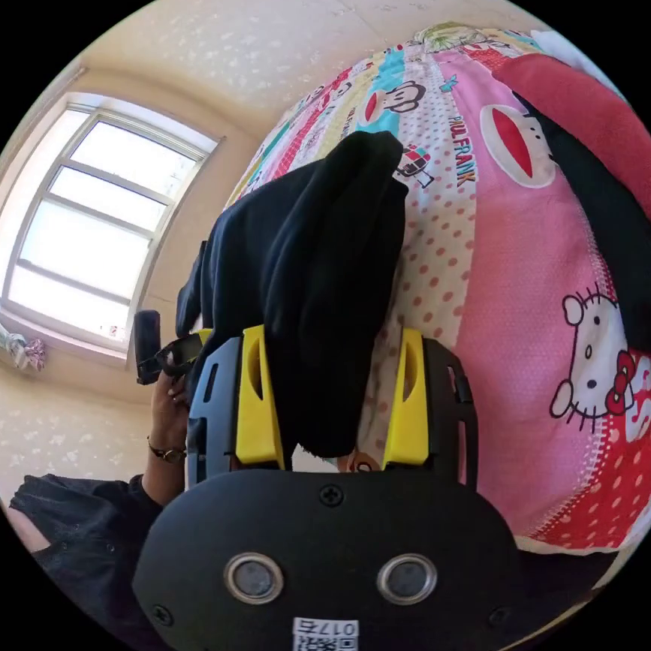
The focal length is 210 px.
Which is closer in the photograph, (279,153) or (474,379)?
(474,379)

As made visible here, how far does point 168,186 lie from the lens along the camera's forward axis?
1.529 m

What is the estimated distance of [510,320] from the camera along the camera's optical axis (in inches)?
5.07

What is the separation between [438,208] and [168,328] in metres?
2.053

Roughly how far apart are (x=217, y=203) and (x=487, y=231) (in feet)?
7.307

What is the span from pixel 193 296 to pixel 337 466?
0.868 m

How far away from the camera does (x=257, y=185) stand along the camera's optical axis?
2.834 ft

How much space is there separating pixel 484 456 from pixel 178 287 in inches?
82.78

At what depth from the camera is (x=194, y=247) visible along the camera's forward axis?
5.318ft

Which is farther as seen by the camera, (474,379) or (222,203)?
(222,203)

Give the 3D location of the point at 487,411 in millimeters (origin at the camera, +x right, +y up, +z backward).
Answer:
(126, -66, -124)

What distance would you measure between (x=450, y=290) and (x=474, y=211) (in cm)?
10.3

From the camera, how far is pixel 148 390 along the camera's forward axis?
4.793ft

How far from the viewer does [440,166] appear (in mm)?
226

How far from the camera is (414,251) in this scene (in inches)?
8.65

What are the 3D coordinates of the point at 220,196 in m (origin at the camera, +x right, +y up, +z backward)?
(-1.030, 1.265, -1.676)

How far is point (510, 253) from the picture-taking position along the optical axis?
13.8cm

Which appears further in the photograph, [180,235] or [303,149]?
[180,235]

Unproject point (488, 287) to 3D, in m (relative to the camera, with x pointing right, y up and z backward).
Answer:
(0.144, 0.035, -0.150)

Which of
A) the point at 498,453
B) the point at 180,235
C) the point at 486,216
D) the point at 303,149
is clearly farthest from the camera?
the point at 180,235

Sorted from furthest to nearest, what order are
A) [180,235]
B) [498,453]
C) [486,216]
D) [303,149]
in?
[180,235] → [303,149] → [486,216] → [498,453]

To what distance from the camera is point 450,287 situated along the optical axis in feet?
0.582

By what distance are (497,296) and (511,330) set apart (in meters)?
0.033
